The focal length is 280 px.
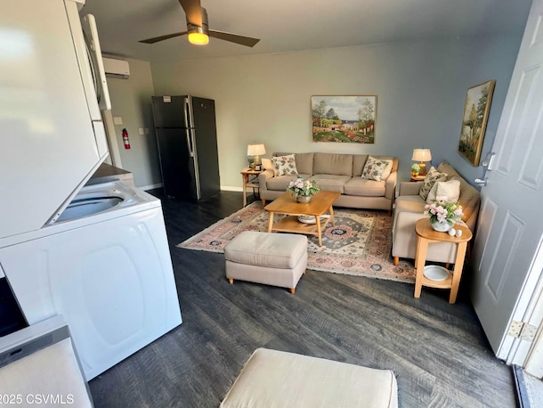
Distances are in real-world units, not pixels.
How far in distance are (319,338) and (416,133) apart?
370 centimetres

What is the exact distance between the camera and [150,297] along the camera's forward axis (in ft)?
5.70

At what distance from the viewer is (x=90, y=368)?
1.54 m

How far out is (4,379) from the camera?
1.05 meters

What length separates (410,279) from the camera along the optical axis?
2402mm

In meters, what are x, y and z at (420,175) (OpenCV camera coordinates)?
(2.27, -0.44, 4.19)

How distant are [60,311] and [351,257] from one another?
93.6 inches

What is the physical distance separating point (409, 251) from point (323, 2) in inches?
96.2

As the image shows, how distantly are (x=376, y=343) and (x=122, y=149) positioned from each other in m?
5.32

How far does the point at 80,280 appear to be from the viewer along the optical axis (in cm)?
142

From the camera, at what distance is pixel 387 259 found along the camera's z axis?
2746 mm

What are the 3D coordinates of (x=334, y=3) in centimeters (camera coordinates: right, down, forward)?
(59, -188, 259)

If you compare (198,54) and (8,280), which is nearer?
(8,280)

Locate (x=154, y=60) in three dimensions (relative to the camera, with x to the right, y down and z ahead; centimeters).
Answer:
(-221, -272, 520)

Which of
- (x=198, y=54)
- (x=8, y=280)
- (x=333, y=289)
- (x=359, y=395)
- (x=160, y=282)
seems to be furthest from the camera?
(x=198, y=54)

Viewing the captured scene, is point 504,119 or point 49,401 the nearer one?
point 49,401

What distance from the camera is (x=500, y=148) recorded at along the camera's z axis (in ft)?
6.17

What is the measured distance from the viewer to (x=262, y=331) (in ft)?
6.21

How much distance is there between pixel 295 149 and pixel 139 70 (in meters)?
3.36

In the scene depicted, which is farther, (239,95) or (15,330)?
(239,95)

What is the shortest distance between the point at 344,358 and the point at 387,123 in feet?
12.5

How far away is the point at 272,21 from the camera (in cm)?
310

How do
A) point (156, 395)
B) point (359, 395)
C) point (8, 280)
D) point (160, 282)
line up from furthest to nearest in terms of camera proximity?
point (160, 282) → point (156, 395) → point (8, 280) → point (359, 395)
